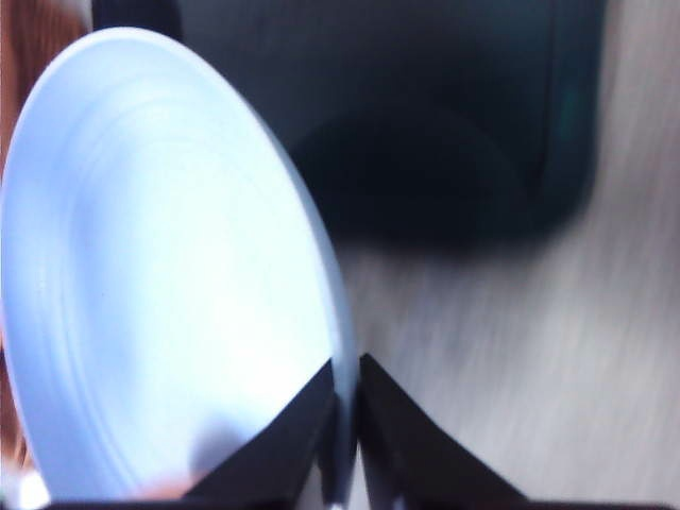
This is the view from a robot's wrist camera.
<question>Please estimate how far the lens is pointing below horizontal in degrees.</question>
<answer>52</answer>
